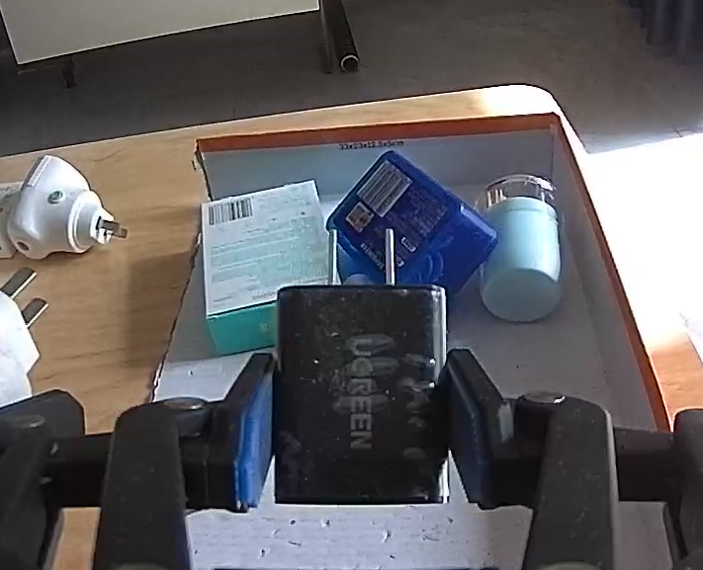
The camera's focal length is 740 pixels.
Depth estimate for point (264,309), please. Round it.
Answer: 36 cm
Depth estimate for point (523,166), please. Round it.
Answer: 45 cm
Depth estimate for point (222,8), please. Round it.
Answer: 124 cm
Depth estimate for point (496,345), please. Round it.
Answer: 36 cm
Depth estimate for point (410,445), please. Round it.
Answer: 12 cm
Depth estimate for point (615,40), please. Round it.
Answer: 143 cm
